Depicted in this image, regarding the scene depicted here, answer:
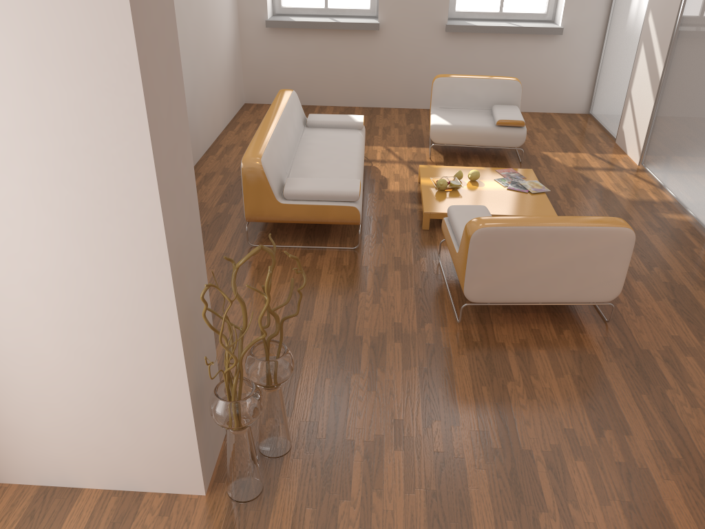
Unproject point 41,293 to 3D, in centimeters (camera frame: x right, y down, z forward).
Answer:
(-105, 10, 206)

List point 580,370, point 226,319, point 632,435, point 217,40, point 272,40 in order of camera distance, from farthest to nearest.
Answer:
point 272,40
point 217,40
point 580,370
point 632,435
point 226,319

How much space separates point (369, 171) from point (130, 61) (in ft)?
13.6

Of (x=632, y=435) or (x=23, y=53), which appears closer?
(x=23, y=53)

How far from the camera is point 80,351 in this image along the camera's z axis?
217 cm

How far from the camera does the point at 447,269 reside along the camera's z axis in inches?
163

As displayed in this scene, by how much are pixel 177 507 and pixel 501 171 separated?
13.0ft

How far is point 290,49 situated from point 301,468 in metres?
5.88

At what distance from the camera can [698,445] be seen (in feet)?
9.15

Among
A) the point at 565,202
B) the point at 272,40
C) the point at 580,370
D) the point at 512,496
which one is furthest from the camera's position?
the point at 272,40

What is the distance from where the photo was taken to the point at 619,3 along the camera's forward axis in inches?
263

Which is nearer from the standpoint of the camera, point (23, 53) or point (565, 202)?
point (23, 53)

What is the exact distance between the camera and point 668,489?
257 centimetres

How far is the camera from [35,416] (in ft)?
7.70

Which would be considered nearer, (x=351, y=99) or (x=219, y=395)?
(x=219, y=395)

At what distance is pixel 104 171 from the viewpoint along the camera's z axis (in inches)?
71.7

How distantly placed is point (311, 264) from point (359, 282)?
397mm

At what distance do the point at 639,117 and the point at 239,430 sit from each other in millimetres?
5336

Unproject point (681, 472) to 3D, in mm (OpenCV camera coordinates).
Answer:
(1432, 902, 2654)

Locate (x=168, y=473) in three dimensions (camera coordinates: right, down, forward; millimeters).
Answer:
(-742, 842, 2459)

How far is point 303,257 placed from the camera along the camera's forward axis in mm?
4263

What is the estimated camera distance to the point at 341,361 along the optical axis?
129 inches

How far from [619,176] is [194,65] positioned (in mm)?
4093
